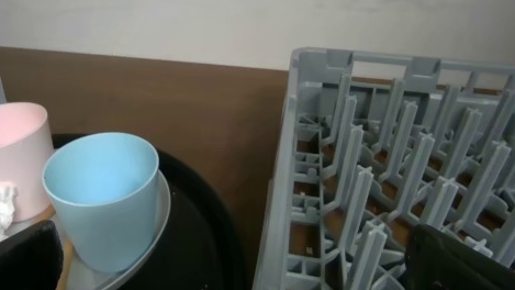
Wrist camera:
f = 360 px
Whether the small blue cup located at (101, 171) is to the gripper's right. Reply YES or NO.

NO

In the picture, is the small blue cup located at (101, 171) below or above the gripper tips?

above

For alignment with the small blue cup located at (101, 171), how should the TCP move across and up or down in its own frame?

left 10.0 cm, down 8.8 cm

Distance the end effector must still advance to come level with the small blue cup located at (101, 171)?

approximately 16.0 cm

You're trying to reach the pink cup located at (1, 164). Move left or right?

left

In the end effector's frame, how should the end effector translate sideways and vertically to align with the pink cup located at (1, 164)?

left 17.2 cm, down 7.7 cm

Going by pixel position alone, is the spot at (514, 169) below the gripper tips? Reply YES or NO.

NO

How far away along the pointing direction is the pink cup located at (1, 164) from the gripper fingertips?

approximately 15.3 cm

